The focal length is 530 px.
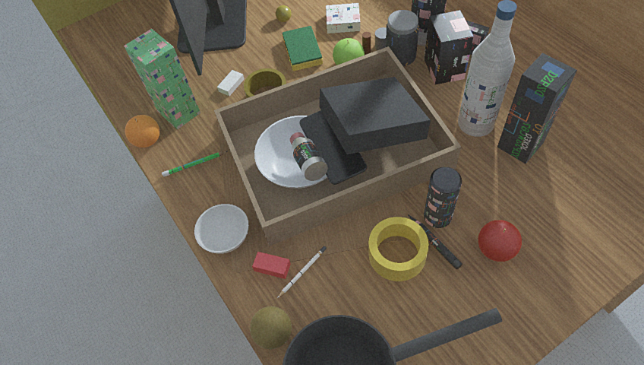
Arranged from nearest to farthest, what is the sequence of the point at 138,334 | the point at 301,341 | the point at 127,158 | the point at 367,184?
the point at 301,341 < the point at 367,184 < the point at 138,334 < the point at 127,158

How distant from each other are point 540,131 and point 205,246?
65.0cm

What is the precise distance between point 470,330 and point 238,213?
47.0 centimetres

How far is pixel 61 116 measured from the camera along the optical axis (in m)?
2.35

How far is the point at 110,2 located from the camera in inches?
55.71

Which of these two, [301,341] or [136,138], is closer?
[301,341]

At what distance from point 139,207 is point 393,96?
135.9 centimetres

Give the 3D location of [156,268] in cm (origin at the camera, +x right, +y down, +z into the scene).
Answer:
(-59.5, 31.0, 191.4)

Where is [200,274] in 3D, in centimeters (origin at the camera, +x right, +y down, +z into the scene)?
(-43.3, 32.8, 188.9)

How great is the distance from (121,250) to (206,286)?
14.41 inches

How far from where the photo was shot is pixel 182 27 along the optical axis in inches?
41.15

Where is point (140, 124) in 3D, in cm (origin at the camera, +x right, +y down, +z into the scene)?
(-37.7, -12.1, 110.5)

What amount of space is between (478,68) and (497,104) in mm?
103

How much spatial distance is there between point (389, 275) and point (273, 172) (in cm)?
31.7

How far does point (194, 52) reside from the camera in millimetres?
1108

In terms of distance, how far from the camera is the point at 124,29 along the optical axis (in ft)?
4.48

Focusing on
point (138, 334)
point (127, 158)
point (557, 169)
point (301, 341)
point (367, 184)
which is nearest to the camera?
point (301, 341)

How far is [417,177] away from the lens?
1025 mm

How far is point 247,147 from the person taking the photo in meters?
1.13

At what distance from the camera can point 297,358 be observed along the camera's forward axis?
0.86 meters

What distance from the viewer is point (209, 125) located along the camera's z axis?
1173 mm

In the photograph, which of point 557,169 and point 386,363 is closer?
point 386,363
